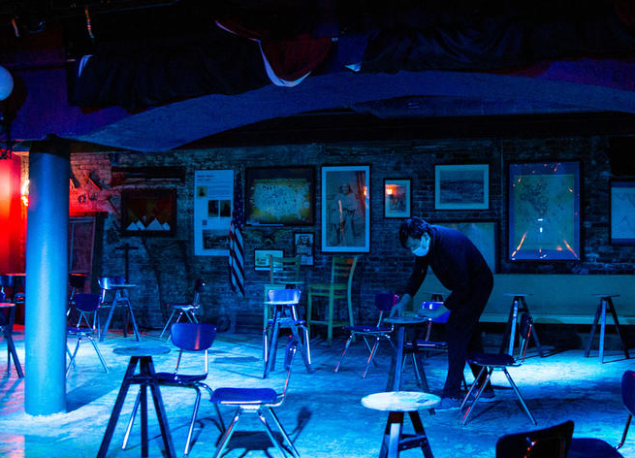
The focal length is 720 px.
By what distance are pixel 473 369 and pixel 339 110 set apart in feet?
14.7

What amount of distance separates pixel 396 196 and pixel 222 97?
17.8ft

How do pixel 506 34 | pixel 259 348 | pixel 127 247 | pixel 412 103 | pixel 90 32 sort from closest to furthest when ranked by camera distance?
pixel 506 34 → pixel 90 32 → pixel 412 103 → pixel 259 348 → pixel 127 247

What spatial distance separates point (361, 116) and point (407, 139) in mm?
700

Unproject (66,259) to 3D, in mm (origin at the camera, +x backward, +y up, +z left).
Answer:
(-6230, -266, 2169)

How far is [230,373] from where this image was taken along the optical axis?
25.4ft

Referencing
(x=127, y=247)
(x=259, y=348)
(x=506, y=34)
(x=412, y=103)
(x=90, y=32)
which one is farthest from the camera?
(x=127, y=247)

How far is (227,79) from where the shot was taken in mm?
5072

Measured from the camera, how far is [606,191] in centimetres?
975

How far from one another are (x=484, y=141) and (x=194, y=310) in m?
4.93

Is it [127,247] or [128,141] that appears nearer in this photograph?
[128,141]

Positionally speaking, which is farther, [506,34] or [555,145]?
[555,145]

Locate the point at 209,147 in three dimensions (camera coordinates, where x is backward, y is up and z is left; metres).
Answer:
(-10.50, 1.18, 1.56)

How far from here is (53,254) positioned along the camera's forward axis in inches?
241

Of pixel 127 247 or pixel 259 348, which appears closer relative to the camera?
pixel 259 348

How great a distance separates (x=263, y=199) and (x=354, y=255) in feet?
5.61

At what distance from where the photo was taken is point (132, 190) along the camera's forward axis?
39.4 feet

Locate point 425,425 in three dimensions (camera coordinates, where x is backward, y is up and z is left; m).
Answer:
(-5.55, -1.54, -0.84)

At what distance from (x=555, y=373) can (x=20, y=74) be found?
6.13 metres

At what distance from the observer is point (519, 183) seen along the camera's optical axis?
32.8 feet

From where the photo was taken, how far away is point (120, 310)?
11.8 m

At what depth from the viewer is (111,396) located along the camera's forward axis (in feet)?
22.4

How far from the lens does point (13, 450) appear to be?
510cm
